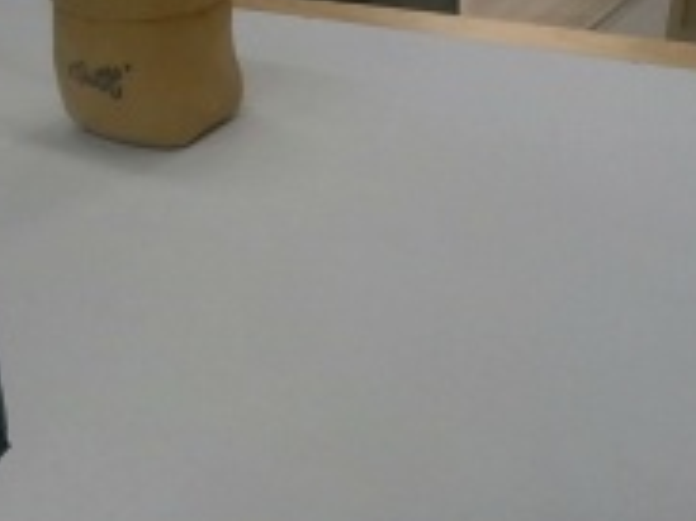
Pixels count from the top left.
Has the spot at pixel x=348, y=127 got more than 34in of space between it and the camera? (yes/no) no
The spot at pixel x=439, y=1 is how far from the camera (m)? 2.284m
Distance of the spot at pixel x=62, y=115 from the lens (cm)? 41.6cm
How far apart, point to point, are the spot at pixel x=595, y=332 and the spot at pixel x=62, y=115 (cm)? 29.0cm
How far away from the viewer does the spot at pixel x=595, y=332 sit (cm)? 24.9cm
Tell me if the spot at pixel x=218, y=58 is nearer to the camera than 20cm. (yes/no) no
